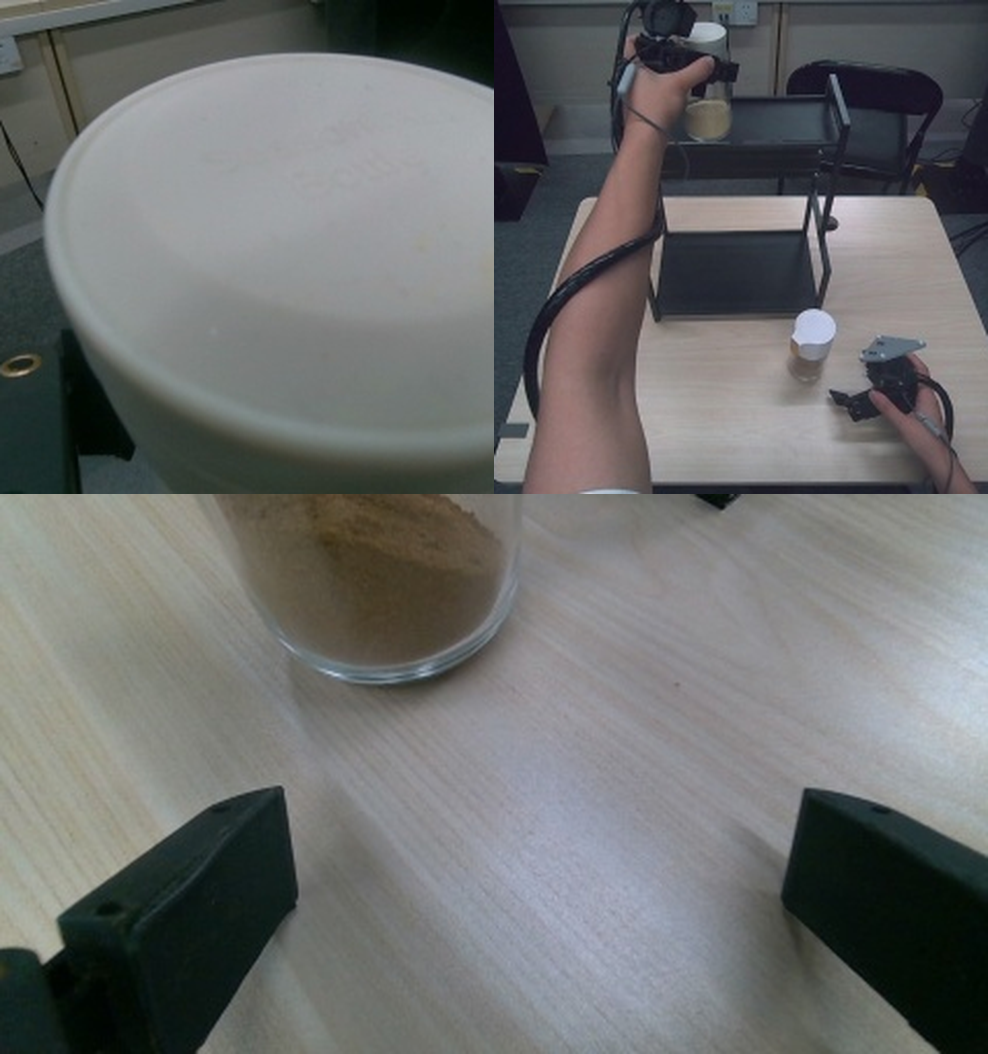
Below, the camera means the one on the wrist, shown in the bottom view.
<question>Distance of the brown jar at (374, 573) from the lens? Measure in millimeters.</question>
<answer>119</answer>
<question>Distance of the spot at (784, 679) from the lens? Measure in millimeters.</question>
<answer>161</answer>
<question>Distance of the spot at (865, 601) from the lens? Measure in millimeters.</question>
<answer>177</answer>
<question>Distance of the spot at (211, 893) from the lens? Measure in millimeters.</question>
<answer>68</answer>
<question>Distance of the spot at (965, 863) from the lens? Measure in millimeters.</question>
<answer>68</answer>
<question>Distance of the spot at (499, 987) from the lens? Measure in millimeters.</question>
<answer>121</answer>
